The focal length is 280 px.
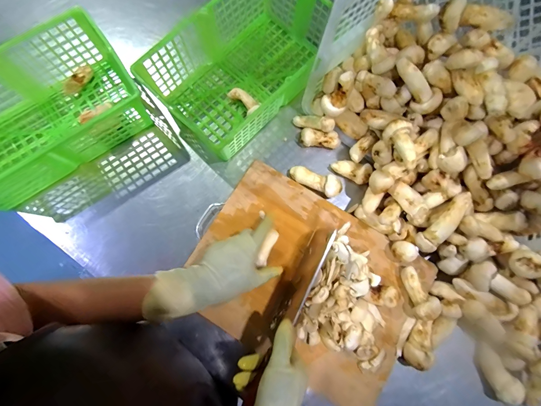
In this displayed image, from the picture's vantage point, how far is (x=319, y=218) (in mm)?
496

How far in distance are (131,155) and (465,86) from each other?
0.572 metres

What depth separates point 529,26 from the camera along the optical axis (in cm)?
38.8

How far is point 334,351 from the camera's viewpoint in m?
0.442

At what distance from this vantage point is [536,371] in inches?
16.43

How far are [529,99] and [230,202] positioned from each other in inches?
18.42

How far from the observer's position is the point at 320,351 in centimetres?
44.2

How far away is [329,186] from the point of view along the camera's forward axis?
486mm

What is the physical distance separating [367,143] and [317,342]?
1.153 ft

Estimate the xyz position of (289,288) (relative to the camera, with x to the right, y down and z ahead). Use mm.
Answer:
(33, 146, 473)

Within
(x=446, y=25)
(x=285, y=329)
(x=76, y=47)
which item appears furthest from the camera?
(x=76, y=47)

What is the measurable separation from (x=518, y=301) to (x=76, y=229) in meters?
0.741

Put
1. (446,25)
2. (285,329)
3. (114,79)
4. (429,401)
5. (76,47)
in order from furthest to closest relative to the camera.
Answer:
(114,79) → (76,47) → (429,401) → (446,25) → (285,329)

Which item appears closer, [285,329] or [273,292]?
[285,329]

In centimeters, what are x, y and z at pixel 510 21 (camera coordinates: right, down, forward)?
(34.0, -25.6, 39.0)

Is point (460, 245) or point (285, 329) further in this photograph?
point (460, 245)

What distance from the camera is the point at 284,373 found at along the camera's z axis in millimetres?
330

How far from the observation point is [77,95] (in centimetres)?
54.2

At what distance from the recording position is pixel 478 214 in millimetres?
466

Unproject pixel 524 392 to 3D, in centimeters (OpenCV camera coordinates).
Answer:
(39.4, 29.4, 42.9)

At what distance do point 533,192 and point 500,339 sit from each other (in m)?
0.237

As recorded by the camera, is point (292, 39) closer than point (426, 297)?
No

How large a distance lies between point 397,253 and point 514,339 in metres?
0.212
